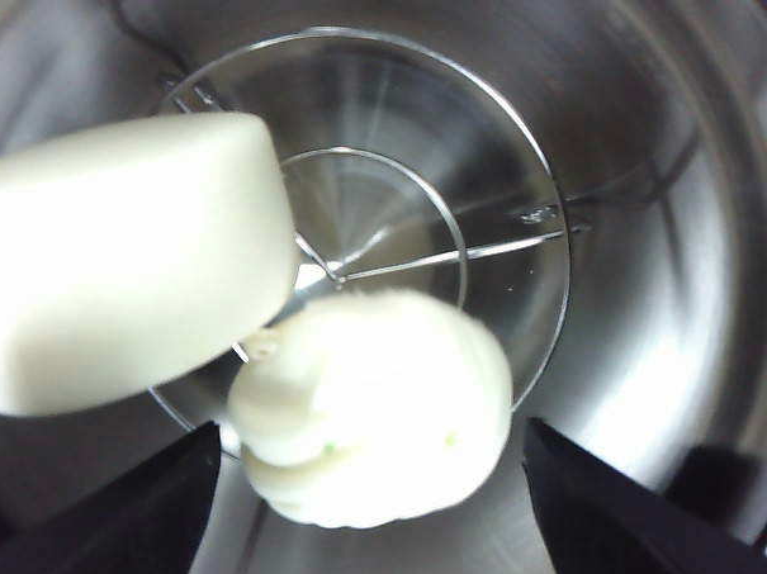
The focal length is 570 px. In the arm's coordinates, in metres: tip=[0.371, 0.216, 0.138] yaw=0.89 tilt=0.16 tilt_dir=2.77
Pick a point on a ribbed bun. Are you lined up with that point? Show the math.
Ribbed bun: at (374, 404)
Where the gripper would land: (376, 439)
Gap right in the picture ≈ -0.001 m
Gap up in the picture ≈ 0.011 m
Picture right, in the arm's axes = (cos(yaw), sin(yaw)) = (cos(0.89), sin(0.89)) = (0.629, 0.777)
Picture up, in the arm's axes = (-sin(yaw), cos(yaw)) = (-0.777, 0.629)
Move = gap right × picture right + gap up × picture up = -0.001 × (0.629, 0.777) + 0.011 × (-0.777, 0.629) = (-0.009, 0.006) m
Goal = tip + move = (0.371, 0.216) + (-0.009, 0.006) = (0.362, 0.222) m
Length of the move = √((-0.009)² + 0.006²) = 0.011 m
Lined up (within 0.02 m)? 0.011 < 0.02, so yes
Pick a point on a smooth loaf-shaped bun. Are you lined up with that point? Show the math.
Smooth loaf-shaped bun: at (109, 279)
Where the gripper would land: (376, 439)
Gap right in the picture ≈ -0.041 m
Gap up in the picture ≈ 0.039 m
Picture right, in the arm's axes = (cos(yaw), sin(yaw)) = (cos(0.89), sin(0.89)) = (0.629, 0.777)
Picture up, in the arm's axes = (-sin(yaw), cos(yaw)) = (-0.777, 0.629)
Move = gap right × picture right + gap up × picture up = -0.041 × (0.629, 0.777) + 0.039 × (-0.777, 0.629) = (-0.056, -0.007) m
Goal = tip + move = (0.371, 0.216) + (-0.056, -0.007) = (0.315, 0.209) m
Length of the move = √((-0.056)² + (-0.007)²) = 0.056 m
Lined up (within 0.02 m)? 0.056 ≥ 0.02, so no
